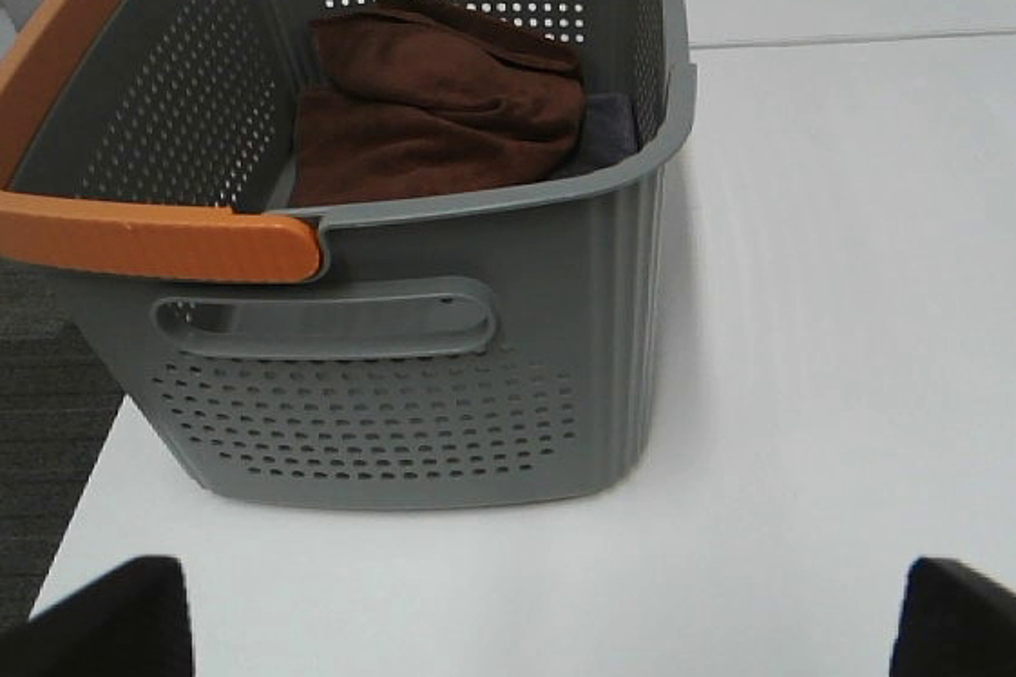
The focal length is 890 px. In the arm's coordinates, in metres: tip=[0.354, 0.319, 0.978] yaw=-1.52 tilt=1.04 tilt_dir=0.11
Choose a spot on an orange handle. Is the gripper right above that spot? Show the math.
Orange handle: at (80, 207)
Where the gripper would land: below the image
Error right in the image ≈ -0.150 m
Error up in the image ≈ 0.167 m
Image right, in the arm's axes = (cos(yaw), sin(yaw)) = (cos(-1.52), sin(-1.52)) = (0.051, -0.999)
Image up, in the arm's axes = (-sin(yaw), cos(yaw)) = (0.999, 0.051)
Move = error right · image right + error up · image up = -0.150 · (0.051, -0.999) + 0.167 · (0.999, 0.051) = (0.159, 0.158) m
Target = tip + move = (0.354, 0.319) + (0.159, 0.158) = (0.513, 0.477) m
Distance to move = √(0.159² + 0.158²) = 0.224 m
Lined up (within 0.02 m)? 0.224 ≥ 0.02, so no
